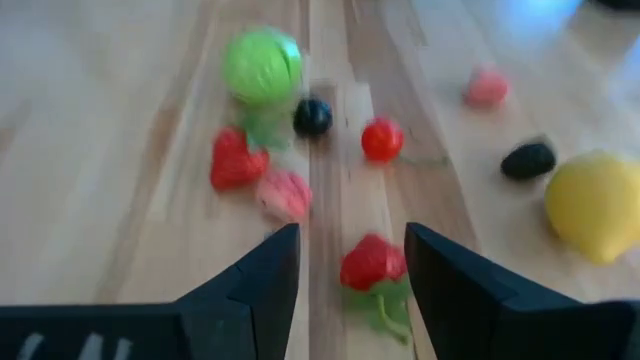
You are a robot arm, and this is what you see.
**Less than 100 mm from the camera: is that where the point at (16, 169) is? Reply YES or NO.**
NO

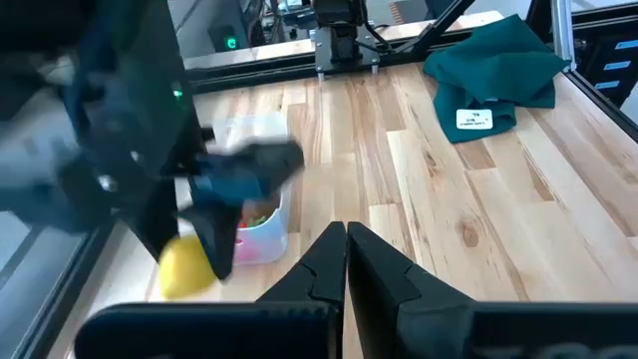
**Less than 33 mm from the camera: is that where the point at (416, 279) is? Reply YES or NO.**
NO

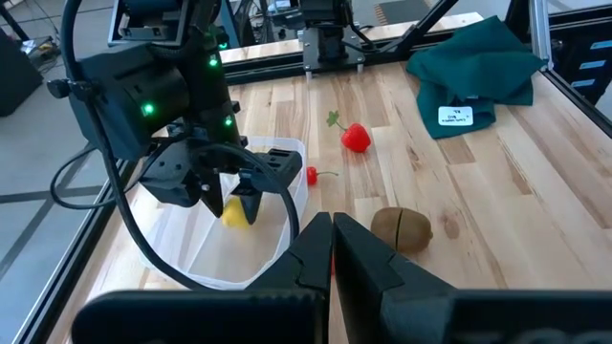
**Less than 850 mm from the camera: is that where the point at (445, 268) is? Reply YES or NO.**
YES

